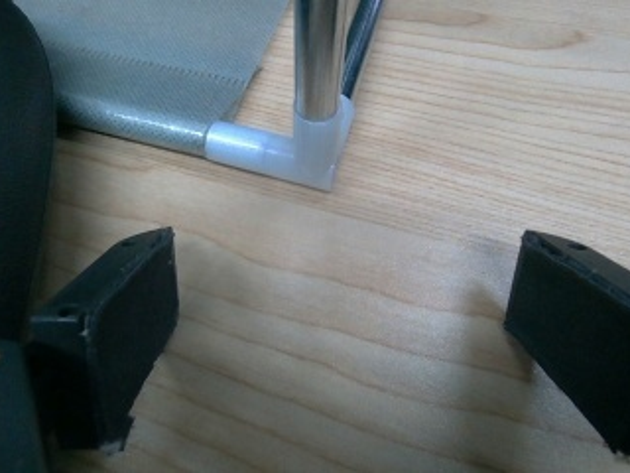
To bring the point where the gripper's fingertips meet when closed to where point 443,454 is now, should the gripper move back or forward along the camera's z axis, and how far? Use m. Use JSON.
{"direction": "back", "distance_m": 0.021}

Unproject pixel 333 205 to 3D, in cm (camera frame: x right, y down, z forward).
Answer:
(0.5, -0.8, 11.9)

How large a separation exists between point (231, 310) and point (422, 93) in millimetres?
91

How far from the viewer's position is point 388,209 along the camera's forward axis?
0.389 ft

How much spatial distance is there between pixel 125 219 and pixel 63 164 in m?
0.03

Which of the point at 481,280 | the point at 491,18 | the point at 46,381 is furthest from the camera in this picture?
the point at 491,18

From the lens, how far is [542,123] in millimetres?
135

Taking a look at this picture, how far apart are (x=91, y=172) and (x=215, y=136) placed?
3.8cm

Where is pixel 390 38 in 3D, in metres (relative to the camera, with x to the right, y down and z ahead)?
(0.026, -0.069, 0.150)

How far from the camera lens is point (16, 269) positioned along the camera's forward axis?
0.09 meters

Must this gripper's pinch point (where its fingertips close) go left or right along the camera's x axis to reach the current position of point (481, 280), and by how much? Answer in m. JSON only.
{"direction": "right", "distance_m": 0.037}

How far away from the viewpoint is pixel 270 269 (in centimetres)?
10.9

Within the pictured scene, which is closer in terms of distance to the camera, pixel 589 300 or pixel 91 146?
pixel 589 300

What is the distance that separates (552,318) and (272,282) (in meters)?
0.06

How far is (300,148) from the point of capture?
106 mm

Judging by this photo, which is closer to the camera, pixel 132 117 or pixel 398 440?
pixel 398 440

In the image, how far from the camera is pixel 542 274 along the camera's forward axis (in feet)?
0.26

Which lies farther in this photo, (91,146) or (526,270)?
(91,146)

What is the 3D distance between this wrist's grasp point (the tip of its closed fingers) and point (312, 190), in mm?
24

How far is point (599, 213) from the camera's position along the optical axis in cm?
12.1

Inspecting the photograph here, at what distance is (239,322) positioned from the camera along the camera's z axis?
0.10 m

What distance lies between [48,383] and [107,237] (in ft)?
0.19

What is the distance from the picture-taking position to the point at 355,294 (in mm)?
107

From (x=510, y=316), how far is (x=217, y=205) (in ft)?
0.26

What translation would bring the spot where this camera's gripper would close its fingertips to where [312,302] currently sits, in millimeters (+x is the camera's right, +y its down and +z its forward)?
(-6, 8, -7)

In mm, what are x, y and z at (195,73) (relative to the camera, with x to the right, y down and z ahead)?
(-38, -51, 133)

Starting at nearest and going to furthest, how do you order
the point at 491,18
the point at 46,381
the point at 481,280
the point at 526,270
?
the point at 46,381 < the point at 526,270 < the point at 481,280 < the point at 491,18
